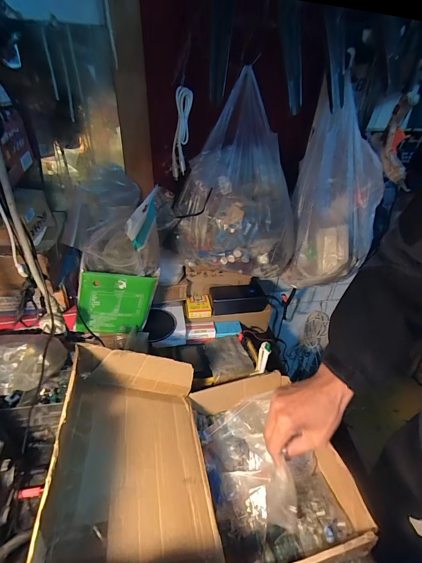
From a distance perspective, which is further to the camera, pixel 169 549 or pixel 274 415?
pixel 274 415

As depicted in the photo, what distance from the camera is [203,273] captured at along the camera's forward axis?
25.98 inches

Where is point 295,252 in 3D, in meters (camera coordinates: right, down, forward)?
(0.169, -0.059, 0.565)

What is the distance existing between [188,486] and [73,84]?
0.669m

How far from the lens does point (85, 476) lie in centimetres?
32.2

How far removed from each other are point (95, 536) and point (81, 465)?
0.070m

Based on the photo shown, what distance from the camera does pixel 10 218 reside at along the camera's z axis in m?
0.332

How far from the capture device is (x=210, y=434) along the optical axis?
49.0 cm

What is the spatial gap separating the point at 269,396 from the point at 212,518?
0.237 m

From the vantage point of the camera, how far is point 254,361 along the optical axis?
24.29 inches

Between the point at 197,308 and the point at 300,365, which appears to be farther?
the point at 300,365

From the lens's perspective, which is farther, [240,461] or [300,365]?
[300,365]

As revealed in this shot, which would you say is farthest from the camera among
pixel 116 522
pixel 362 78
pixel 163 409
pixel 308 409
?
pixel 362 78

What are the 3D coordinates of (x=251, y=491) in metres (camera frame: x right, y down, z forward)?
(0.059, 0.304, 0.409)

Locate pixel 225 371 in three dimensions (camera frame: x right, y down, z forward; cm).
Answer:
(3.1, 18.7, 58.5)

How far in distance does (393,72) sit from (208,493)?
0.653m

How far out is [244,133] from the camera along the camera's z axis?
481 mm

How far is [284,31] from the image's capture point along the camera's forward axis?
0.400 meters

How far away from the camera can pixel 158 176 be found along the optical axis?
0.600 m

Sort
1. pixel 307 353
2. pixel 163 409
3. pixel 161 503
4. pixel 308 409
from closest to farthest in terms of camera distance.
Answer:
pixel 161 503 → pixel 308 409 → pixel 163 409 → pixel 307 353

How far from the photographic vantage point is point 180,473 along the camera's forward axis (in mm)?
380

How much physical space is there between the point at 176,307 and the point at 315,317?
0.523 meters

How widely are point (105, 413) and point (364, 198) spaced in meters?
0.578
